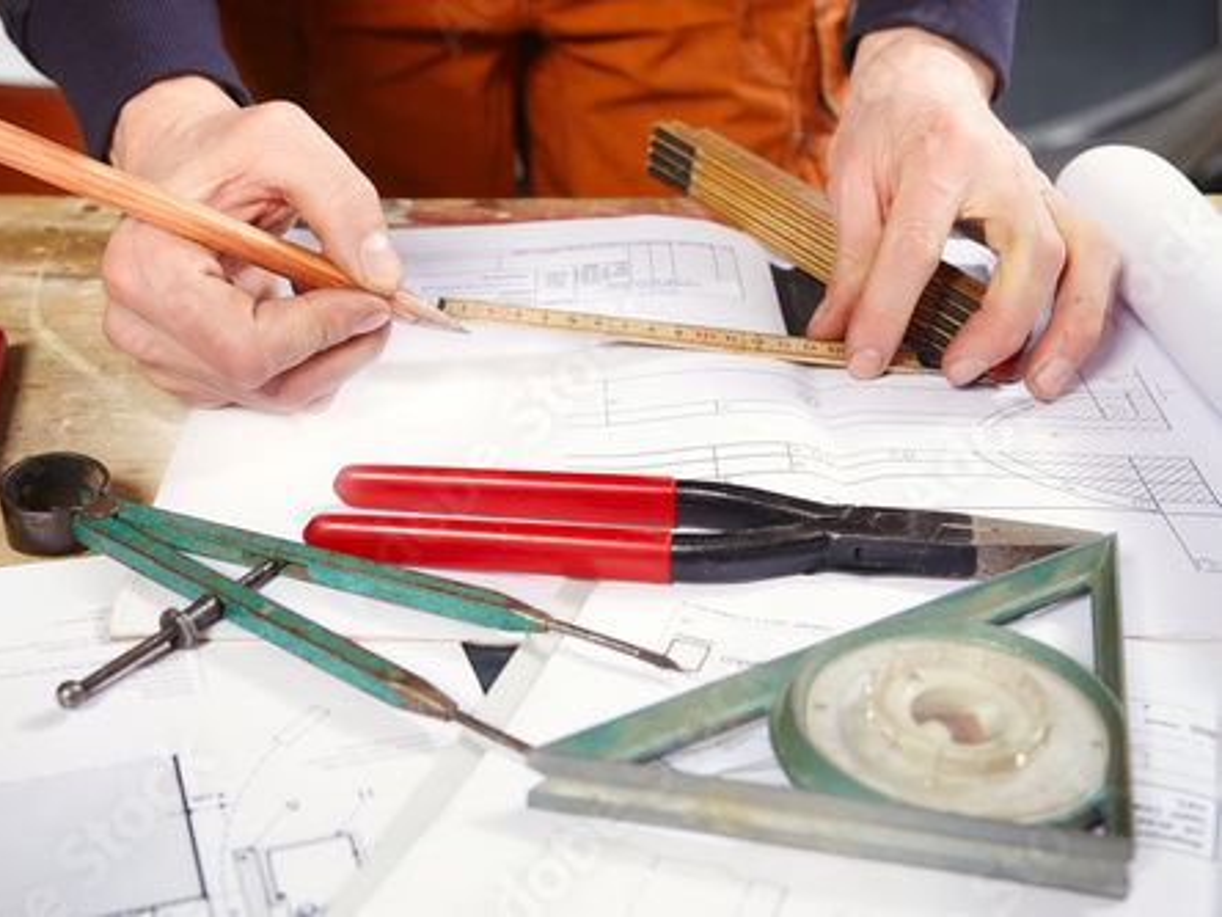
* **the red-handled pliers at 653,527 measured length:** 0.24 m
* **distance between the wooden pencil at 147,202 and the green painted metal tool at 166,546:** 0.12 m
